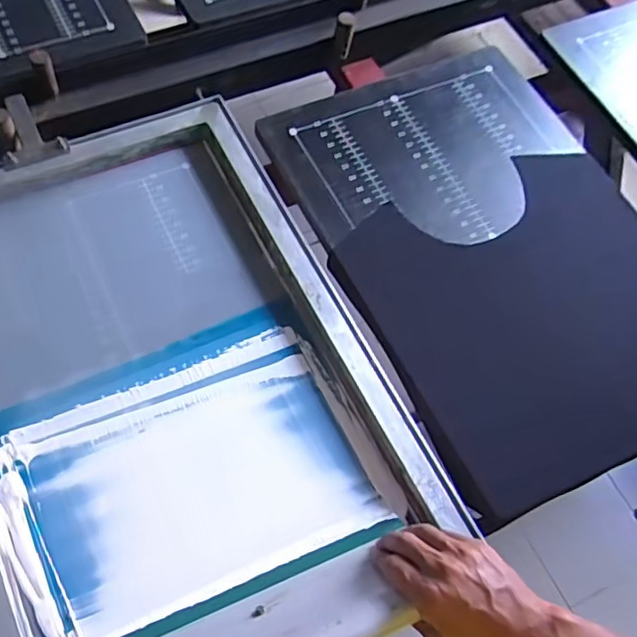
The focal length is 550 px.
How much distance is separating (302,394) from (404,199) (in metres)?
0.301

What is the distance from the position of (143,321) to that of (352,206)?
30.4 centimetres

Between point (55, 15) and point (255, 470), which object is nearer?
point (255, 470)

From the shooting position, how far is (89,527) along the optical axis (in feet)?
1.609

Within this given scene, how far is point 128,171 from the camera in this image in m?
0.709

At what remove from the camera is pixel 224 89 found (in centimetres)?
79.9

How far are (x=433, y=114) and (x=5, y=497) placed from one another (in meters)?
0.733

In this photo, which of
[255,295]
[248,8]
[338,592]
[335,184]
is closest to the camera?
[338,592]

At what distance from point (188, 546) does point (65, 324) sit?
0.287 m

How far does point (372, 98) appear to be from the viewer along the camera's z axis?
0.844 m

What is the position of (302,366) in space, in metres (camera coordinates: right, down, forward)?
(-0.024, 0.060, 0.621)

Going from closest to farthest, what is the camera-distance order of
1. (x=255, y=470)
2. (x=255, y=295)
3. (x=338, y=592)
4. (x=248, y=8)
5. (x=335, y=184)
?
1. (x=338, y=592)
2. (x=255, y=470)
3. (x=255, y=295)
4. (x=335, y=184)
5. (x=248, y=8)

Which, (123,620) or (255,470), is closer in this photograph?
(123,620)

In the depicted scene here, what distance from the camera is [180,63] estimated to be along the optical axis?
0.810 metres

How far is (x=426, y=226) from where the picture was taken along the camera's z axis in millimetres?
743

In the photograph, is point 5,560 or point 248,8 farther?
point 248,8

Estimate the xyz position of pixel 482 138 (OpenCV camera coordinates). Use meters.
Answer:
(0.204, -0.225, 0.841)

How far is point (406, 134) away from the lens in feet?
2.707

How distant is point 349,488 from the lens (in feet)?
1.849

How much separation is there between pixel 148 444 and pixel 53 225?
29.6cm

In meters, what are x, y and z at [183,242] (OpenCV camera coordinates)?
(-0.172, -0.086, 0.681)

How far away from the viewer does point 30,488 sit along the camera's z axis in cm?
49.4

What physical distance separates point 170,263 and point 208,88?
0.890ft
